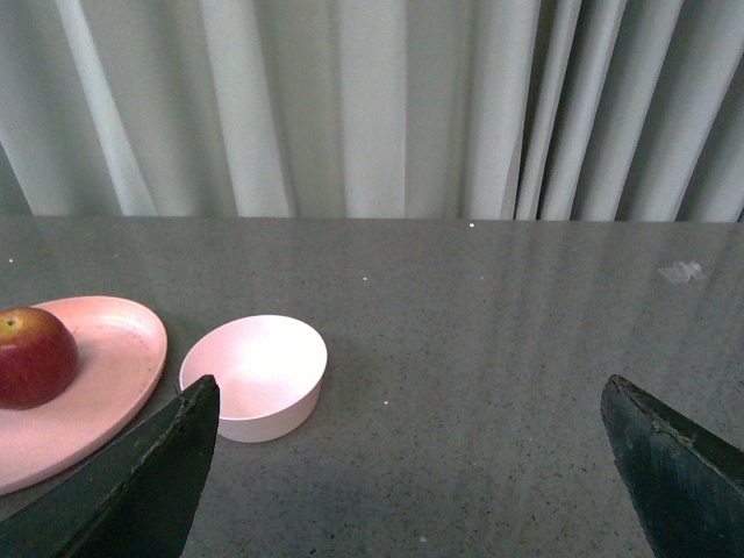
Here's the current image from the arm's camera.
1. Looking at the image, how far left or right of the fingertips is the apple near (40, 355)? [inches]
Roughly 11.3 inches left.
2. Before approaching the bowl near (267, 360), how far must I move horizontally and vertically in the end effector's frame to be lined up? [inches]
You'd move 4.3 inches left and 8.5 inches down.
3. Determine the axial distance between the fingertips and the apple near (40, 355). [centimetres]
That'd be 22.7 centimetres.
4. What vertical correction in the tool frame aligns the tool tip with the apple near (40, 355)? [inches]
Move 6.9 inches down.
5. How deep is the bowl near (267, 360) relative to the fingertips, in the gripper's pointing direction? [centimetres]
27.1 centimetres forward.
